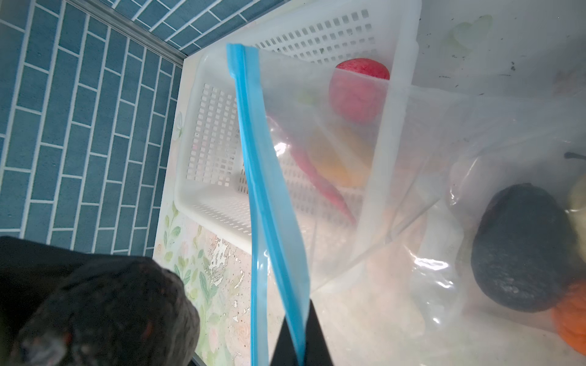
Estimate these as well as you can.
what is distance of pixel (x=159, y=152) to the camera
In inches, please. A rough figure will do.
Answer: 26 in.
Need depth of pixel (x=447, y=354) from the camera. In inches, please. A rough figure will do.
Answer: 8 in.
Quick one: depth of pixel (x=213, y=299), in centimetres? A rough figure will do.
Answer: 44 cm.
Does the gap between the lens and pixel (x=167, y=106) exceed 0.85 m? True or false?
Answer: False.
